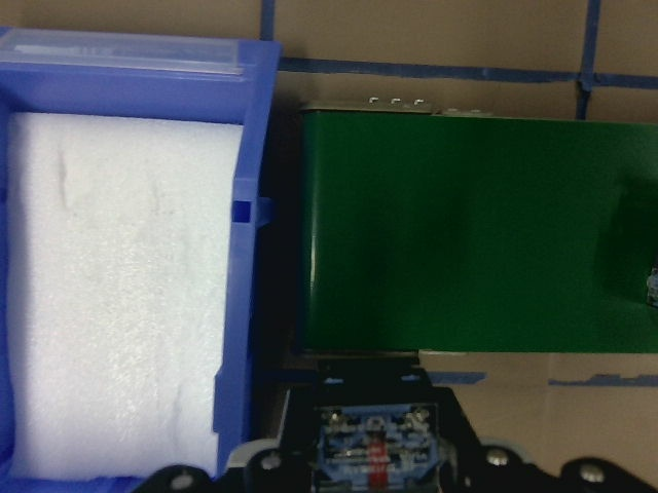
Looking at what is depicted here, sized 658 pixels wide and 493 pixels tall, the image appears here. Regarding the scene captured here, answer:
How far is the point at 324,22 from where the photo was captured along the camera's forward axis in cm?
35.5

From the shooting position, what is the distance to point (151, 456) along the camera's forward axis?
346mm

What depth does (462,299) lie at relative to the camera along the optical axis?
0.302 metres

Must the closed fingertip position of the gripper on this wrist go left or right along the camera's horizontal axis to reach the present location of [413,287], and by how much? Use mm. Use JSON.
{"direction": "right", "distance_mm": 39}

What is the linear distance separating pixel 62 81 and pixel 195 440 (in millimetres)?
258

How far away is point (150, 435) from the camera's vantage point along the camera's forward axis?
1.132ft

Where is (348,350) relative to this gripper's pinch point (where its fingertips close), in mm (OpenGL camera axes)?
(-2, -8, -142)

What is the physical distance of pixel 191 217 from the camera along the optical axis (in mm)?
333

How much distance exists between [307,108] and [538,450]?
330 mm

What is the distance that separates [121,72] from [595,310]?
334 millimetres

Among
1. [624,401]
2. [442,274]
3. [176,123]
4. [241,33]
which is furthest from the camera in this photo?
[624,401]

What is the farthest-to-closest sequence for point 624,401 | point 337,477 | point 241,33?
point 624,401, point 241,33, point 337,477

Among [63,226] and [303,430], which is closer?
[303,430]

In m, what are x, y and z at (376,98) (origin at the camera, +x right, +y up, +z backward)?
(0.034, 0.114, -0.362)

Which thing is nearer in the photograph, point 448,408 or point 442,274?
point 448,408

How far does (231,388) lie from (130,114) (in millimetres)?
206

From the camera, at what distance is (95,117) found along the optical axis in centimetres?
32.6

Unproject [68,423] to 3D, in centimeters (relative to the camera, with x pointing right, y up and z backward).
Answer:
(-18.9, -12.6, -34.1)

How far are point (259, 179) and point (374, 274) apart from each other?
101 mm

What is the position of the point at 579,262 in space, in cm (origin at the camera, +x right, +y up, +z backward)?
(15.9, -0.9, -30.6)

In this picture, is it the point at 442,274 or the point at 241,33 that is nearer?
the point at 442,274

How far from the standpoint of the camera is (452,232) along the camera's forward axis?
29.9cm

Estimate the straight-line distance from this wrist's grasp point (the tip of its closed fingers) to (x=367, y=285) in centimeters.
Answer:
14.3

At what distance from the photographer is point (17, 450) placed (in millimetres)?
341

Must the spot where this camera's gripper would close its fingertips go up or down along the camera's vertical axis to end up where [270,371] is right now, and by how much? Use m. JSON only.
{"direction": "down", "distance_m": 0.040}

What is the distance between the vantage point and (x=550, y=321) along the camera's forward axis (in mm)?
307

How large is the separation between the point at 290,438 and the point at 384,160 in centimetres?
20.2
